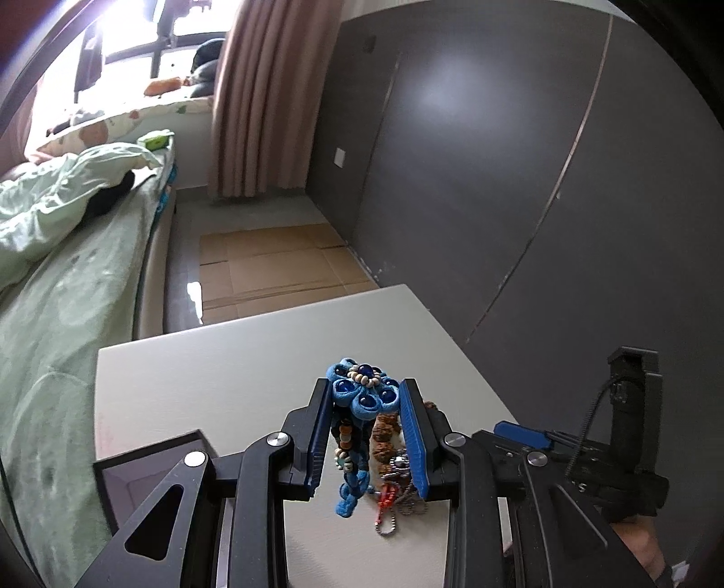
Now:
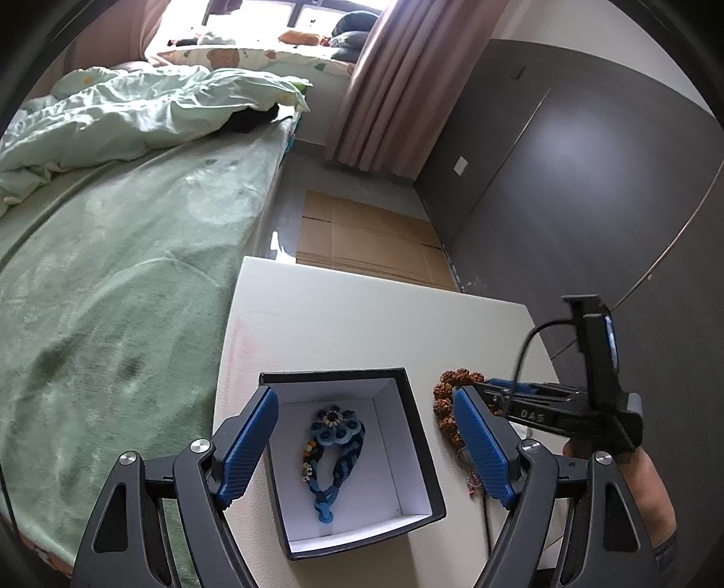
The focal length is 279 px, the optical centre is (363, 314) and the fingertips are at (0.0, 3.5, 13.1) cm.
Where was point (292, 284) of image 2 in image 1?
[145, 360]
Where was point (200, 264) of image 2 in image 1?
[71, 369]
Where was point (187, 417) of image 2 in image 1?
[89, 504]
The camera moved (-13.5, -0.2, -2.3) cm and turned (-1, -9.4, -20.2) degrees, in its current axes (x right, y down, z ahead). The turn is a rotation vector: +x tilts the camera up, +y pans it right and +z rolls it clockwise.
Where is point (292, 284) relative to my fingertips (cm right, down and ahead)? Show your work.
Same point in image 1: (145, 360)
Lens distortion: too large to triangulate
Depth by eye ≈ 28.1 cm
Right of the camera ≈ -7.4 cm
Down from the camera ≈ -3.1 cm
Offset = (right, down, depth) - fingertips = (-7.4, -3.1, 28.1) - (0.0, 3.5, 13.1) = (-7.4, -6.6, 15.0) cm
Is that point where the fingertips would close? no
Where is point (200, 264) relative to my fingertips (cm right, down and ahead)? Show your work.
Same point in image 1: (71, 369)
Lens distortion: too large to triangulate
Depth by eye ≈ 25.7 cm
Right of the camera ≈ -17.4 cm
Down from the camera ≈ -5.3 cm
Offset = (right, down, depth) - fingertips = (-17.4, -5.3, 25.7) - (0.0, 3.5, 13.1) = (-17.4, -8.8, 12.6) cm
Is that point where the fingertips would close? no
